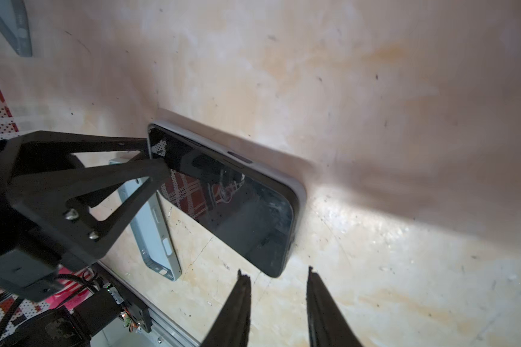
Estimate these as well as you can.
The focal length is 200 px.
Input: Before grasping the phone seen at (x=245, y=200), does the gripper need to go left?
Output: yes
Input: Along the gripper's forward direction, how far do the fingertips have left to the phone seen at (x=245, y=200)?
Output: about 52 mm
